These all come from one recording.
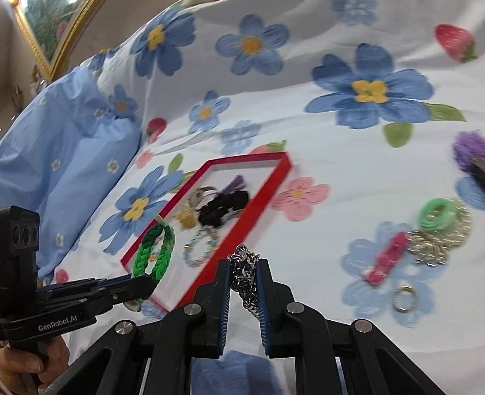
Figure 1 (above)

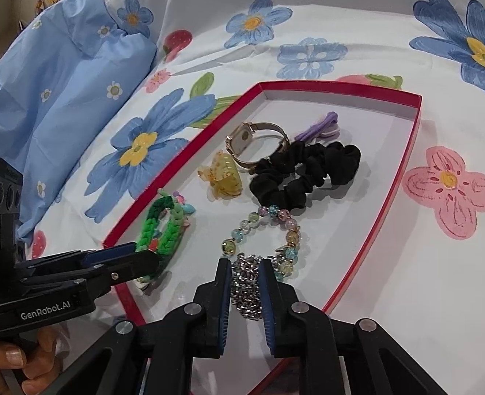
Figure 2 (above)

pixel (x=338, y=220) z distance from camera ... 14.3 centimetres
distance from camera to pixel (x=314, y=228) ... 14.8 centimetres
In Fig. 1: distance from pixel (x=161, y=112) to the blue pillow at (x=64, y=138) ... 46.9 centimetres
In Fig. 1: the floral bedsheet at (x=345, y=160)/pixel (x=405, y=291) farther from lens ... The floral bedsheet at (x=345, y=160)
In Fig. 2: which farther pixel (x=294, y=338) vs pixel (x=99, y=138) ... Pixel (x=99, y=138)
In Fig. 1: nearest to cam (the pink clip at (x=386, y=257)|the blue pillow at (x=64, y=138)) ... The pink clip
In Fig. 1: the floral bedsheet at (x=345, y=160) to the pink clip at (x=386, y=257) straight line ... 16.4 centimetres
